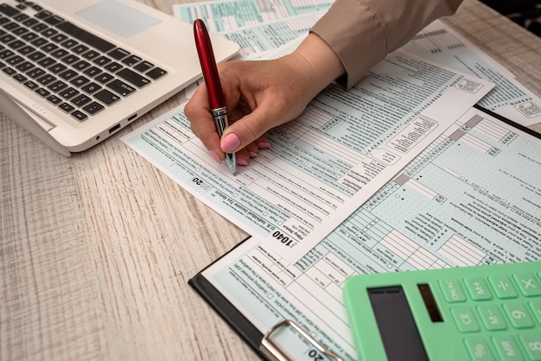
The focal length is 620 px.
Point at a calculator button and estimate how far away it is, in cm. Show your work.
Position in the image: (518, 315)
Endpoints: (506, 303), (532, 326)
Span in pixels = √((532 − 506)² + (326 − 303)²) = 35 px
Real span ≈ 2.1 cm
Distance = focal length × real span / span in pixels = 620 × 2.1 / 35 = 37.2 cm
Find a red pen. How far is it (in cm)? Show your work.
Position in the image: (213, 83)
Endpoints: (197, 19), (233, 173)
Span in pixels = √((233 − 197)² + (173 − 19)²) = 158 px
Real span ≈ 12.2 cm
Distance = focal length × real span / span in pixels = 620 × 12.2 / 158 = 47.9 cm
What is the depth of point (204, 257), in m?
0.44
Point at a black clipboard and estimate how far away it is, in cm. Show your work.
Position in the image: (227, 307)
Endpoints: (200, 270), (263, 358)
Span in pixels = √((263 − 200)² + (358 − 270)²) = 108 px
Real span ≈ 7.0 cm
Distance = focal length × real span / span in pixels = 620 × 7.0 / 108 = 40.2 cm
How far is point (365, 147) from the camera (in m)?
0.51
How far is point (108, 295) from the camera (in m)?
0.42
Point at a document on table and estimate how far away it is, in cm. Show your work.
Position in the image: (320, 153)
Endpoints: (195, 194), (491, 85)
Span in pixels = √((491 − 195)² + (194 − 85)²) = 315 px
Real span ≈ 25.7 cm
Distance = focal length × real span / span in pixels = 620 × 25.7 / 315 = 50.6 cm
